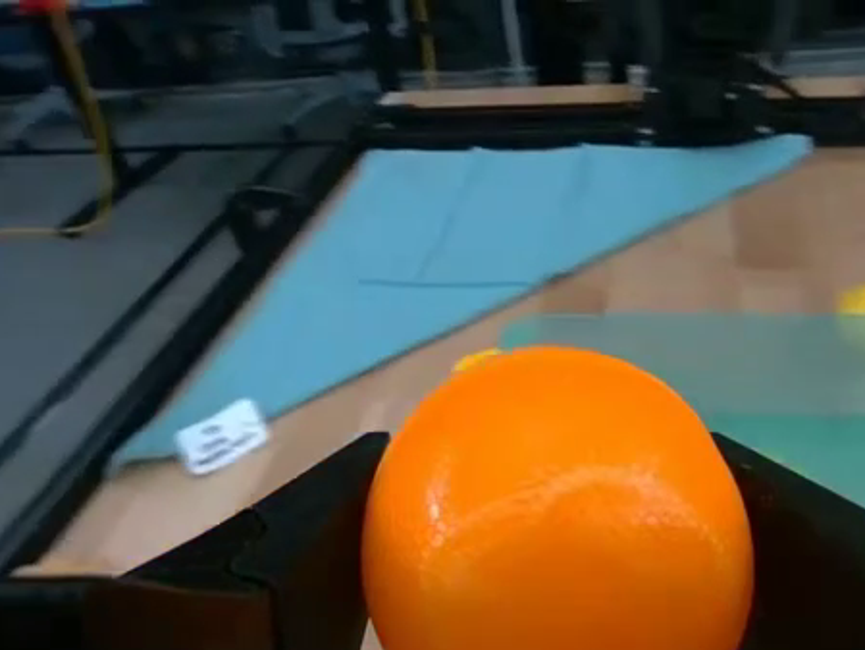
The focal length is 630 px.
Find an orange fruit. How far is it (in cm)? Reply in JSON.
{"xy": [555, 537], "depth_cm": 7.0}
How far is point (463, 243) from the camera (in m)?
0.53
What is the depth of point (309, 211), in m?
0.59
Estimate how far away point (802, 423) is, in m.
0.35
